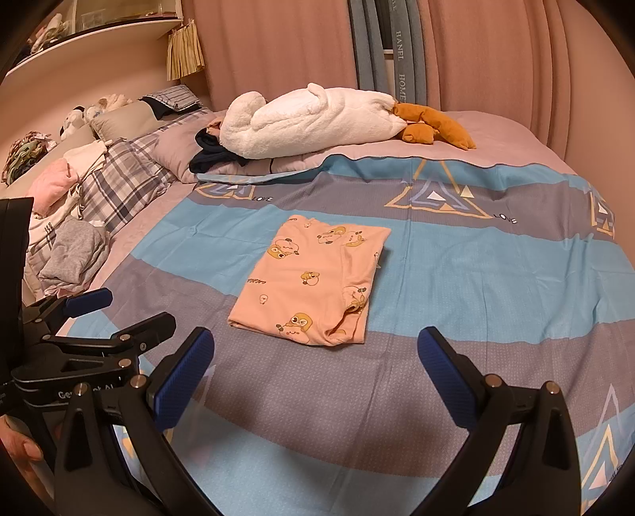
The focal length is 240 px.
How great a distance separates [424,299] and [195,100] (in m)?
1.638

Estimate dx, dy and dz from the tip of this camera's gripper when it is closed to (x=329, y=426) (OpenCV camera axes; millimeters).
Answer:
(9, 129, 71)

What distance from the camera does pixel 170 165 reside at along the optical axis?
812 millimetres

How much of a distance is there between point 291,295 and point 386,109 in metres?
0.628

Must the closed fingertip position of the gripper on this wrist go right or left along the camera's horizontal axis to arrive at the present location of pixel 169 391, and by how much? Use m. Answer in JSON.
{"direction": "left", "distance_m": 0.052}

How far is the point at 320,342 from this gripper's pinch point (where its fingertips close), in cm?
14.1

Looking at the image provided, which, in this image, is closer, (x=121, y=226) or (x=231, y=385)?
(x=231, y=385)

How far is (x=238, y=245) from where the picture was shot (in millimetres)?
460

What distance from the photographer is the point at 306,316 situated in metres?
0.287

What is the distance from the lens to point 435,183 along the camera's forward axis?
0.512 m

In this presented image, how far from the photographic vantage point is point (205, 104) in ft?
4.376

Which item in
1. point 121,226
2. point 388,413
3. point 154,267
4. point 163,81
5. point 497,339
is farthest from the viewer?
point 163,81

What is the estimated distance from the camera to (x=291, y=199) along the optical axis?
0.547 meters

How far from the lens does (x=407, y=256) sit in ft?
1.220

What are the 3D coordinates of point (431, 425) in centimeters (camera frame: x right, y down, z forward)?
(11.2, 16.4, 18.0)

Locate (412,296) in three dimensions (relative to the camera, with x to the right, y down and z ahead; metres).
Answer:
(0.127, 0.051, 0.312)

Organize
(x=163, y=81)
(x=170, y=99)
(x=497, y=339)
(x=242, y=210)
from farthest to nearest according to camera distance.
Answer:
(x=163, y=81) > (x=170, y=99) > (x=242, y=210) > (x=497, y=339)

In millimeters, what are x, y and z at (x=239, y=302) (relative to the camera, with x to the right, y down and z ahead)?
(-108, 58, 317)

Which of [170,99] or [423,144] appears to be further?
[170,99]

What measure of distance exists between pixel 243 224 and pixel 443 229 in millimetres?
409

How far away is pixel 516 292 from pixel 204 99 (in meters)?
1.912

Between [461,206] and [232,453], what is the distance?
57.5cm

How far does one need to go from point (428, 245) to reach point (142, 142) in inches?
47.96

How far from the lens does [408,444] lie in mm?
171

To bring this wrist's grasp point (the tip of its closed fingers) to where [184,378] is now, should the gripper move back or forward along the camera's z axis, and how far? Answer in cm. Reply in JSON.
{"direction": "back", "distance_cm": 5.5}

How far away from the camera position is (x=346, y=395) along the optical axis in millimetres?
225

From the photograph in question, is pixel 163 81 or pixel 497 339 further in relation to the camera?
pixel 163 81
